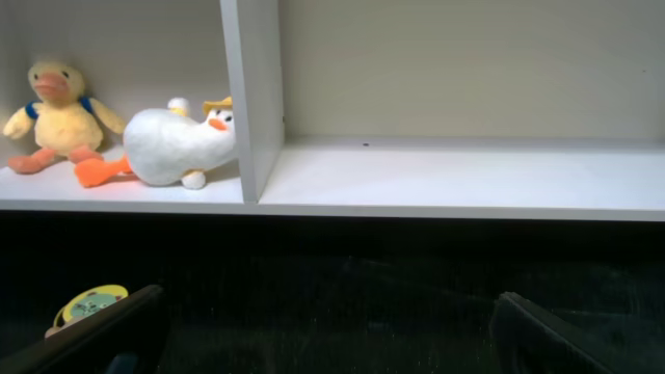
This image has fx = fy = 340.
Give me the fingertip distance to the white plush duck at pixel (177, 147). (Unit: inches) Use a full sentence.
Distance from the claw tips to the white plush duck at pixel (177, 147) is estimated at 10.6in.
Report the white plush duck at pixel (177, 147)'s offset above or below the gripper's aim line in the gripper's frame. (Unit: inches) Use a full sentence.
The up/down move of the end effector in its own frame that lines it up with the white plush duck at pixel (177, 147) is 1.6in down.
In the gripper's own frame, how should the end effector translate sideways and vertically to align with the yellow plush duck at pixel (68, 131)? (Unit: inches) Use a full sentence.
To center the yellow plush duck at pixel (68, 131) on the tool axis, the gripper moves 11.9in left and 1.9in down.
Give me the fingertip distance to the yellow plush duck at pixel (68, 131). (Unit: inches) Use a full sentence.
Distance from the claw tips to the yellow plush duck at pixel (68, 131) is estimated at 16.6in.
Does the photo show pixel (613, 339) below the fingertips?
Yes.
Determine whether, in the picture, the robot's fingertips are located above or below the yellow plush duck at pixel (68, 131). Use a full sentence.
In the picture, the robot's fingertips are below the yellow plush duck at pixel (68, 131).
